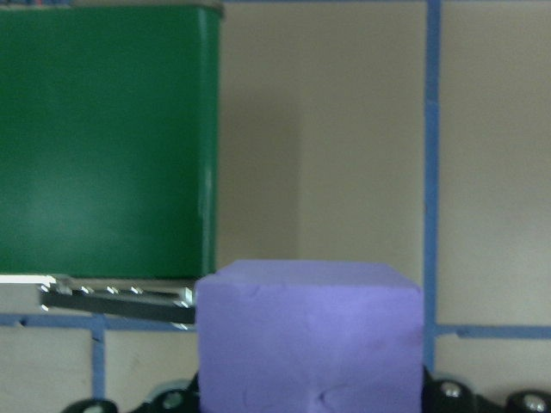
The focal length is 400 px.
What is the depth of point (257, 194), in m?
0.284
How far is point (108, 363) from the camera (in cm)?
29.3
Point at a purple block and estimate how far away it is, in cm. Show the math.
Pixel: (310, 331)
Endpoints: (198, 336), (422, 336)
Size in the image = 422 − 198 = 224 px
Physical size ≈ 6.0 cm
Distance = focal length × physical size ÷ size in the image = 400 × 6.0 ÷ 224 = 10.7 cm
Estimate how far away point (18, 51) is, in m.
0.213
